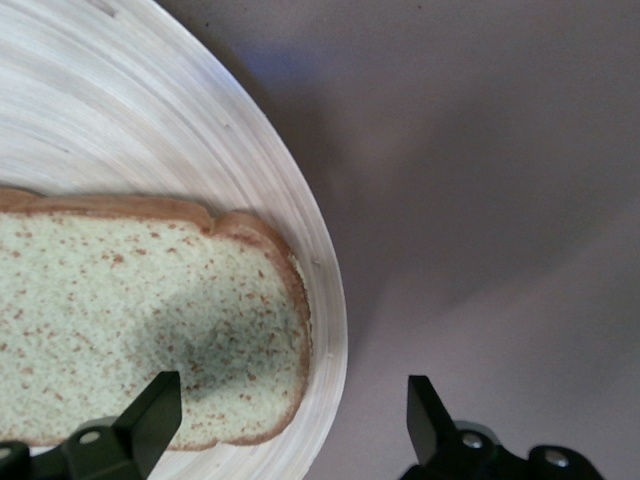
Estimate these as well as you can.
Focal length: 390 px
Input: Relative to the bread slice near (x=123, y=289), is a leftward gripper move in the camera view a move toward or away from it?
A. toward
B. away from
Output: A. toward
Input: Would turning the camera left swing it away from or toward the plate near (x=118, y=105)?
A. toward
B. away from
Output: A. toward
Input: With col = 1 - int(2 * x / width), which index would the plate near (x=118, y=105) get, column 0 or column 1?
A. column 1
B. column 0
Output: A. column 1
